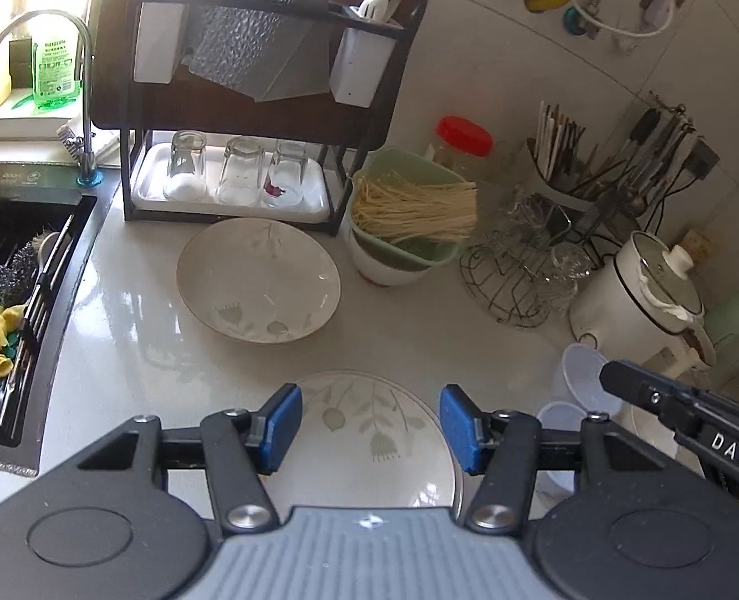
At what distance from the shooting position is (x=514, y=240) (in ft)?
1.956

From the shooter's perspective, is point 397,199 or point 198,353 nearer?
point 198,353

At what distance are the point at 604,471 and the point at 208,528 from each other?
0.074 metres

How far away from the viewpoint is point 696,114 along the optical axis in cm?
66.4

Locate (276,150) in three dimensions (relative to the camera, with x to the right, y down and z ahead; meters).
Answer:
(-0.129, -0.206, 0.541)

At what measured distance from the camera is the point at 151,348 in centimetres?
38.6

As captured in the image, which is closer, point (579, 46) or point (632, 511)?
point (632, 511)

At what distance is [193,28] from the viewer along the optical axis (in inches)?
12.87

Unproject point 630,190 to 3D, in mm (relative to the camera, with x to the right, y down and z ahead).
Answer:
(522, -220, 697)

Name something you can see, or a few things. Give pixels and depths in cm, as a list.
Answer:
- white bowl [385, 271]: 49.6 cm
- countertop [124, 348]: 37.3 cm
- black dish rack [263, 116]: 48.8 cm

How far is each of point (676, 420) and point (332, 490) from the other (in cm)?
29.9

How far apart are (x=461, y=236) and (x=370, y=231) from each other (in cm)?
10.7

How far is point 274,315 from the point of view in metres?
0.464

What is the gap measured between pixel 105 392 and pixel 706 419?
1.475 ft

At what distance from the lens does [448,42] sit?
53.3 cm

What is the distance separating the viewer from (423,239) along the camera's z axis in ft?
1.609

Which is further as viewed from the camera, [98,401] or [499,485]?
[98,401]

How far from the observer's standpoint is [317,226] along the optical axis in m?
0.576
